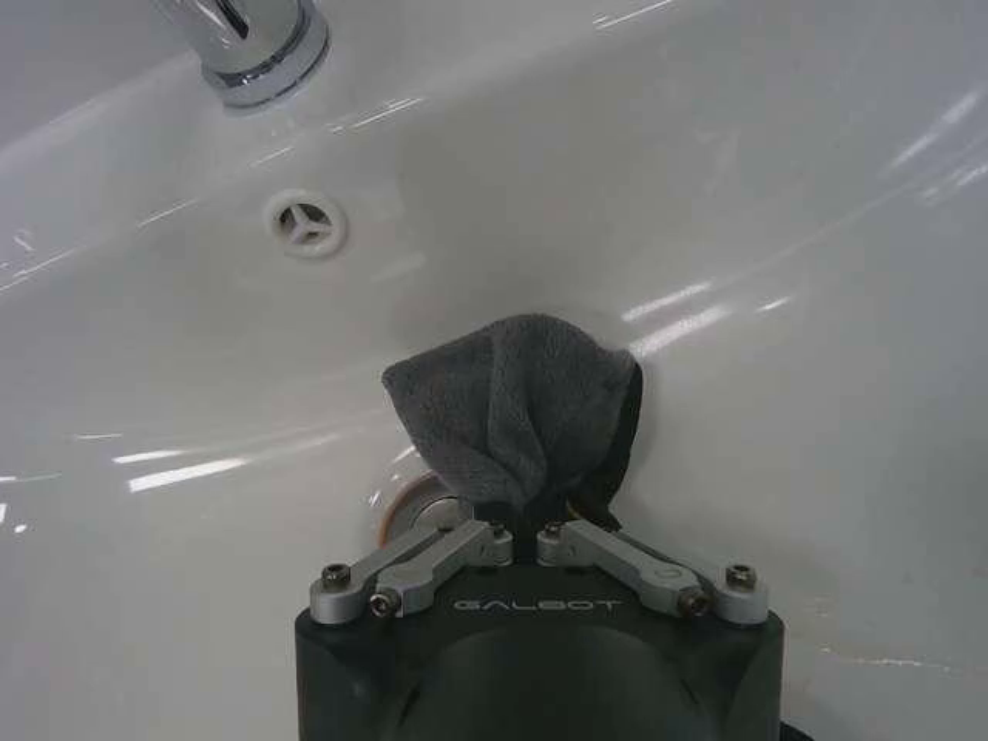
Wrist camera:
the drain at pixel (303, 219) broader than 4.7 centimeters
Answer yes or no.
No.

